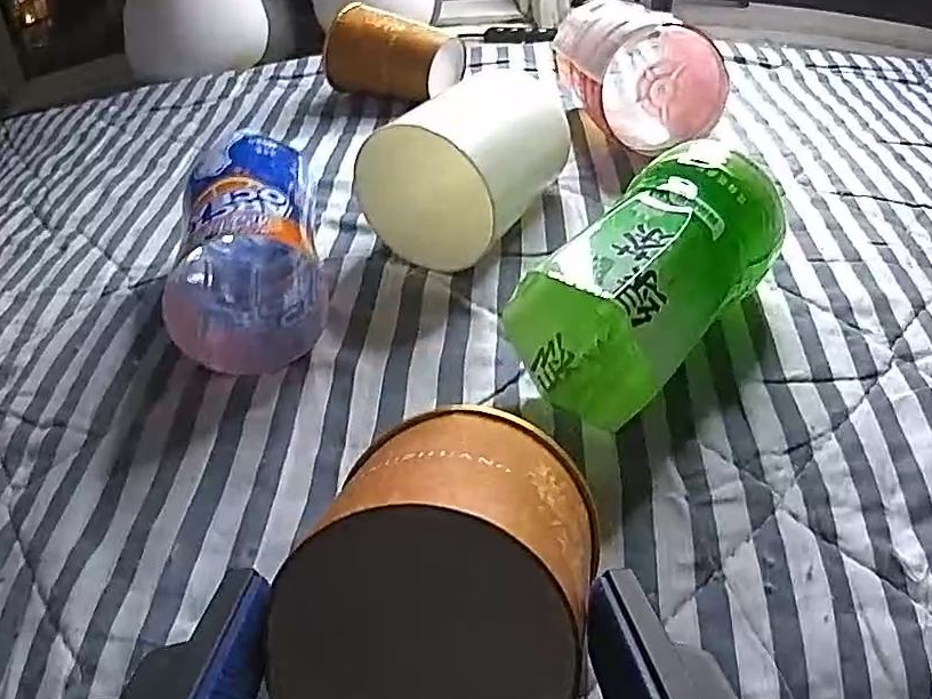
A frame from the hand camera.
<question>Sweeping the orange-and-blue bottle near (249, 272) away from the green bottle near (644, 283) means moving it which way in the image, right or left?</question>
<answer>left</answer>
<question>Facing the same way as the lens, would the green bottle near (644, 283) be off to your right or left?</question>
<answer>right</answer>
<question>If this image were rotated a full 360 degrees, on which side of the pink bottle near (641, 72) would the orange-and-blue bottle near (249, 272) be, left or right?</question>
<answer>left</answer>
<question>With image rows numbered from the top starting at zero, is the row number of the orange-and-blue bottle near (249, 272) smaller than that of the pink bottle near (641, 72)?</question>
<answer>no</answer>
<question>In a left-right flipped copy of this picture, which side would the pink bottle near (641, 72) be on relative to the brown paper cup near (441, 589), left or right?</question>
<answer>left</answer>
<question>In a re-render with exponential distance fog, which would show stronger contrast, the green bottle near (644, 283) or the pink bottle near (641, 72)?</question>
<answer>the green bottle</answer>
